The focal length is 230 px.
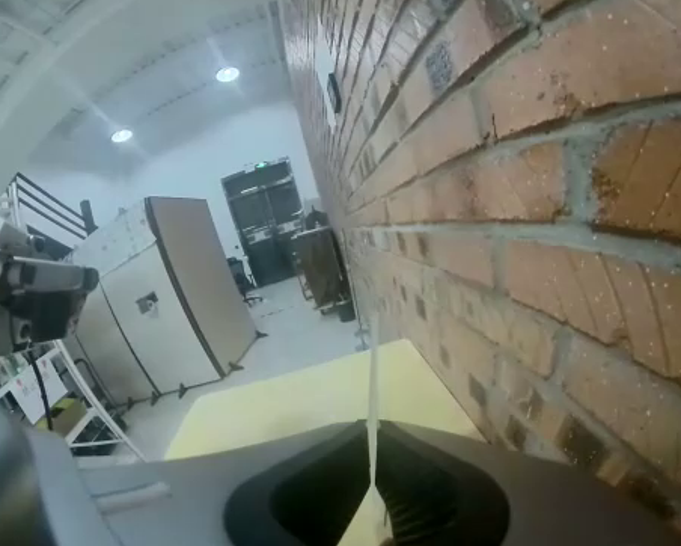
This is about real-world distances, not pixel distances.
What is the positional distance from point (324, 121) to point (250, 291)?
16.915 feet

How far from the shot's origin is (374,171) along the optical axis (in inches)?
18.16

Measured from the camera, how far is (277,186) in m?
5.413

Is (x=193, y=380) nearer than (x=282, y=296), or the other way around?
(x=193, y=380)

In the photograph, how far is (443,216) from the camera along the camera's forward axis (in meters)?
0.240

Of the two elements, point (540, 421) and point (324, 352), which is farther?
point (324, 352)

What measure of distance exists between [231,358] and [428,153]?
8.539ft

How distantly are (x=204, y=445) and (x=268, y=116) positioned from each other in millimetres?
6258

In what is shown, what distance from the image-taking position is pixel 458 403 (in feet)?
1.002

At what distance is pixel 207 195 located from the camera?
17.129 feet

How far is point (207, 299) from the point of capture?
88.07 inches

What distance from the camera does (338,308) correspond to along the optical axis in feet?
8.690

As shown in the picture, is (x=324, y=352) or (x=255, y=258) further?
(x=255, y=258)

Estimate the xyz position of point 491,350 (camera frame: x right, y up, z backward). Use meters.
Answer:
(0.157, -0.078, -0.194)

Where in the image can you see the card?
(369,383)

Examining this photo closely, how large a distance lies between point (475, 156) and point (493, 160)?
0.022m

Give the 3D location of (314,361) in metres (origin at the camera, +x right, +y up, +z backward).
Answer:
(-0.261, -0.811, -2.018)

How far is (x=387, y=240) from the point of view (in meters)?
0.512
